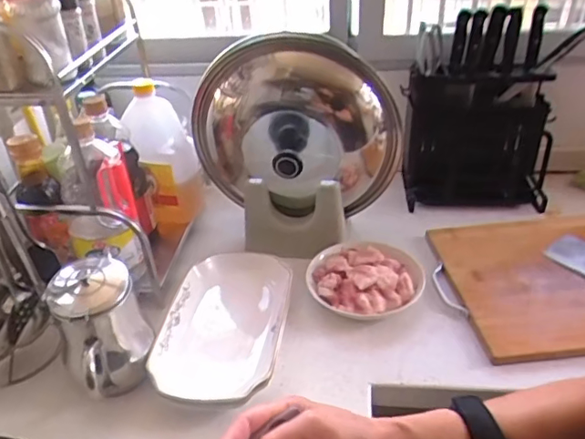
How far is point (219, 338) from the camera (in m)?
0.725
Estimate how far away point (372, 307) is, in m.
0.792
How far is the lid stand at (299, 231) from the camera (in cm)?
91.2
